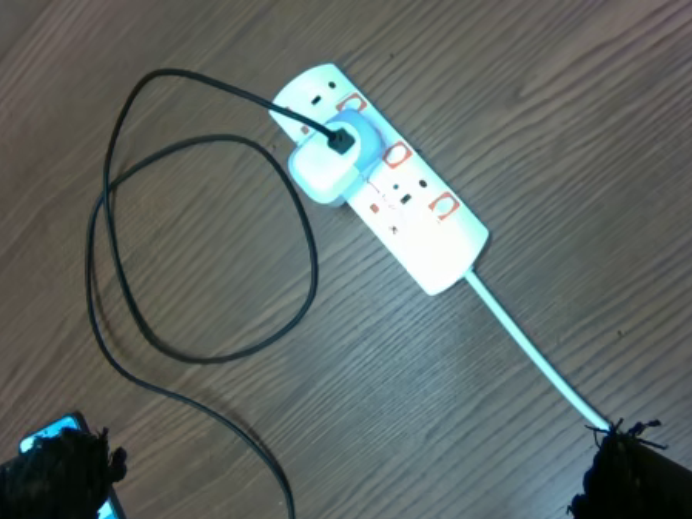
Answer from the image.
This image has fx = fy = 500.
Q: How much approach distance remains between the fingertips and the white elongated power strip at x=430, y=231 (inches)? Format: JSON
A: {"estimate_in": 11.1}
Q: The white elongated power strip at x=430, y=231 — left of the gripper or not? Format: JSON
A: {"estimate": false}
